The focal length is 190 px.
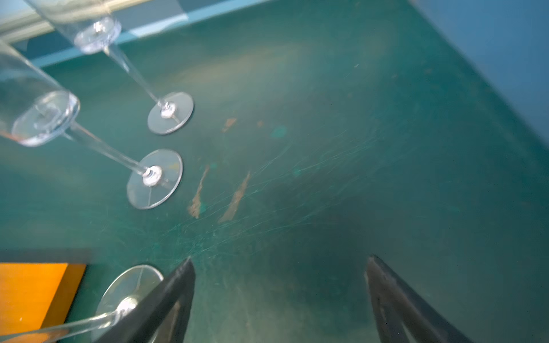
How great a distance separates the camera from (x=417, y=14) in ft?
0.919

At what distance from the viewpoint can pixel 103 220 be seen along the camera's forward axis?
0.721ft

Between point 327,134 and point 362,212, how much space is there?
0.279ft

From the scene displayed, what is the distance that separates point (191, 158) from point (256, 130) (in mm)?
87

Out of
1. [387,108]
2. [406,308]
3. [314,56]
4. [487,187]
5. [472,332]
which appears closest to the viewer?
[406,308]

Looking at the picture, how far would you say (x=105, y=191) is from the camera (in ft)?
0.782

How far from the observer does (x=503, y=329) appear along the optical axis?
127 millimetres

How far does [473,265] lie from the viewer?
14.4 cm

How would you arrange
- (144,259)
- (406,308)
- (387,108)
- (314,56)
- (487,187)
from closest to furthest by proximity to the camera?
(406,308) < (487,187) < (144,259) < (387,108) < (314,56)

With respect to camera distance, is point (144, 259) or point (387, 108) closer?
point (144, 259)

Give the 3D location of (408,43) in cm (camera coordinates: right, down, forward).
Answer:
(17.7, -14.2, 25.8)

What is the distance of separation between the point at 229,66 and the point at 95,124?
226 mm

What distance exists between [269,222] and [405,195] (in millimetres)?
126

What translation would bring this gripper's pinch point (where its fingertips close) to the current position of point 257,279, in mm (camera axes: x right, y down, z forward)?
(-15, 48, 71)

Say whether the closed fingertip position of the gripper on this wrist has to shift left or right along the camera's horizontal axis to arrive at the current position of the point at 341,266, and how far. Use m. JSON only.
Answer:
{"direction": "right", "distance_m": 0.055}

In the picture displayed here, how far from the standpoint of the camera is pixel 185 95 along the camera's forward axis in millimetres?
291

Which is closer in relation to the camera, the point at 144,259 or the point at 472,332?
the point at 472,332

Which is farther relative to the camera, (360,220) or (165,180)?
(165,180)

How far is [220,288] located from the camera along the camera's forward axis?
0.550 ft

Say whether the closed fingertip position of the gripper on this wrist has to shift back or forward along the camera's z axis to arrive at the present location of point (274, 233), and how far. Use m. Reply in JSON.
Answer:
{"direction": "forward", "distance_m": 0.086}

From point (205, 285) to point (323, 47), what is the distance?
1.020 ft

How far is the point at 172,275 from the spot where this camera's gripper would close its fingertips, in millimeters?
44

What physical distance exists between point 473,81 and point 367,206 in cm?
18.7

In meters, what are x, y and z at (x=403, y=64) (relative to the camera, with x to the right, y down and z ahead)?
(0.160, -0.109, 0.243)

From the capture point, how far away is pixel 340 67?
260 millimetres

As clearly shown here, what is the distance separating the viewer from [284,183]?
0.657 ft

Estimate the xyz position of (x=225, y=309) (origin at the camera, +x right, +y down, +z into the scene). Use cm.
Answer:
(-4.2, 11.9, 16.0)
